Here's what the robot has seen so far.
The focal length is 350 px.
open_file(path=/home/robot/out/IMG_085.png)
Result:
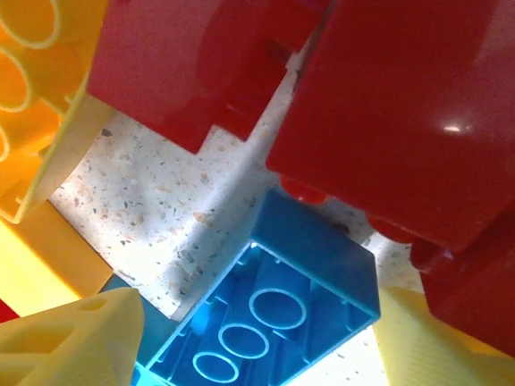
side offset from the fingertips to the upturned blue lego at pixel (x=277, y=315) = Right: 0.004m
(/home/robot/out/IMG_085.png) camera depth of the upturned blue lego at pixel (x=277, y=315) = 0.077m
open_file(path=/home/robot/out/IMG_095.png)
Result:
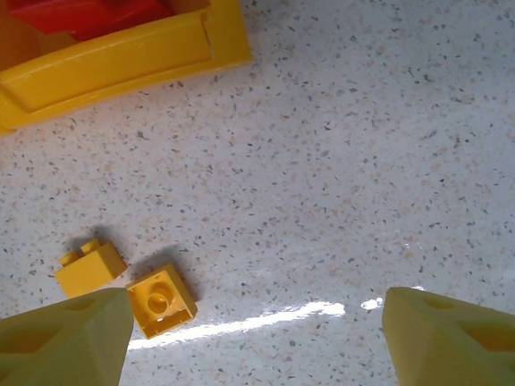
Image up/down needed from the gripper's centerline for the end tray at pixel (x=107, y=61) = Up
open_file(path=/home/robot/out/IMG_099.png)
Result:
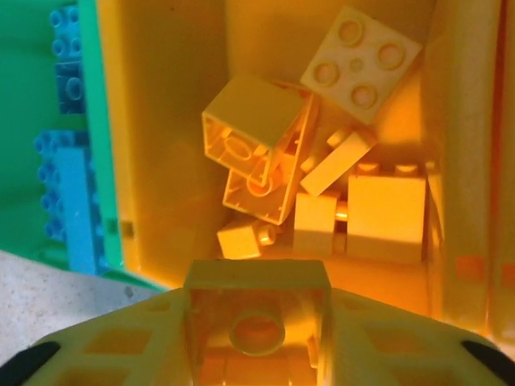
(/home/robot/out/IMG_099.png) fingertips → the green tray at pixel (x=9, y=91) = 0.212m
